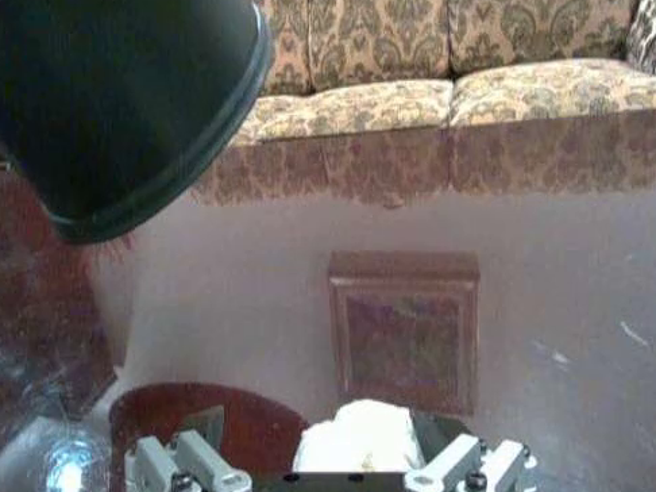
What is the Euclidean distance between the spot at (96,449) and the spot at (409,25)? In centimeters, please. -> 165.7
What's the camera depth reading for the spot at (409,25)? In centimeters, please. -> 170.9
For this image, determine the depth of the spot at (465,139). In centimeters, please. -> 77.0
